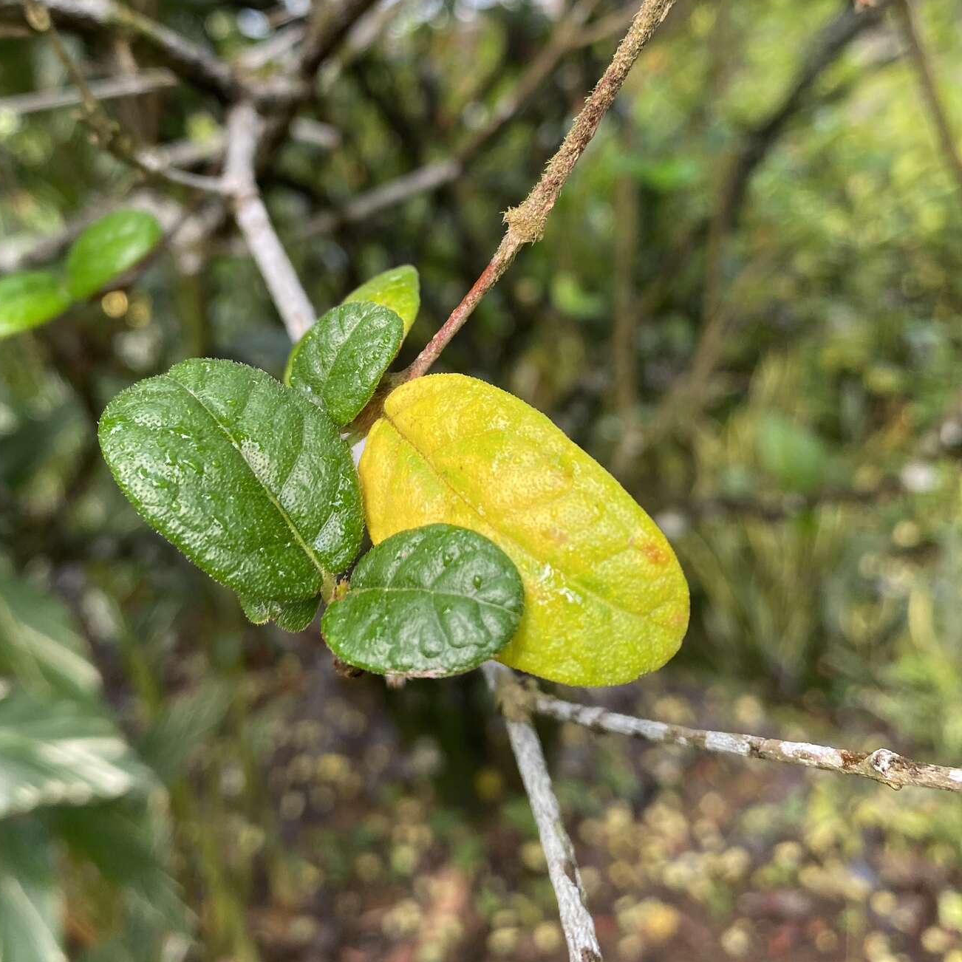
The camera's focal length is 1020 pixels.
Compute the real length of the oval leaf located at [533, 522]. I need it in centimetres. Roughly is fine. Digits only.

5

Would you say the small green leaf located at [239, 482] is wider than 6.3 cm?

no

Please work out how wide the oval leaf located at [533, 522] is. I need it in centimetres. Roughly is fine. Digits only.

3

